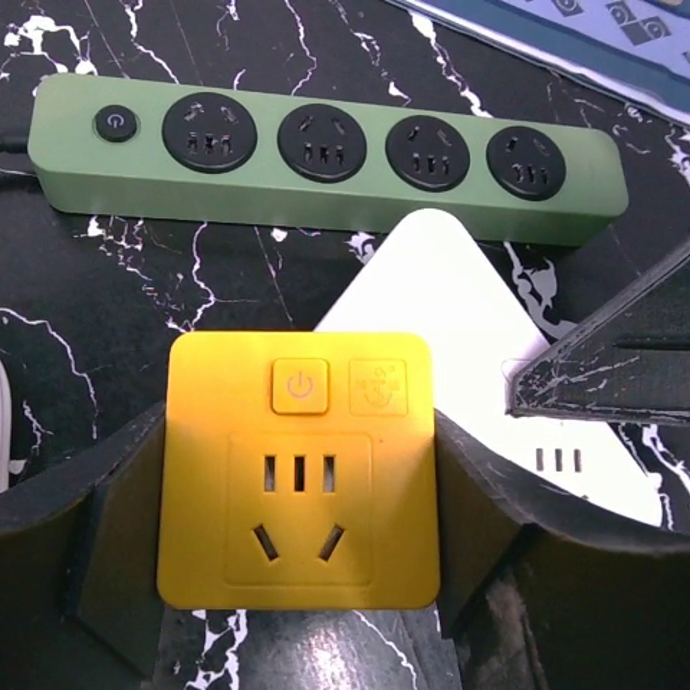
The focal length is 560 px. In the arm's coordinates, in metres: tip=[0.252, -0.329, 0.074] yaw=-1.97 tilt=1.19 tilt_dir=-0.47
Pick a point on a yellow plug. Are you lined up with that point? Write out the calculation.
Yellow plug: pixel (301, 482)
Going straight down, the gripper lands at: (303, 423)
Gap right in the picture ≈ -0.005 m
Gap up in the picture ≈ -0.018 m
Picture right, in the arm's axes = (cos(yaw), sin(yaw)) = (cos(-1.97), sin(-1.97)) = (-0.389, -0.921)
Picture up, in the arm's axes = (-sin(yaw), cos(yaw)) = (0.921, -0.389)
Move = gap right · picture right + gap up · picture up = -0.005 · (-0.389, -0.921) + (-0.018) · (0.921, -0.389) = (-0.015, 0.012) m
New position = tip + move = (0.252, -0.329) + (-0.015, 0.012) = (0.237, -0.317) m
Length of the move = √((-0.015)² + 0.012²) = 0.019 m
Lined up (within 0.02 m)? 0.019 < 0.02, so yes
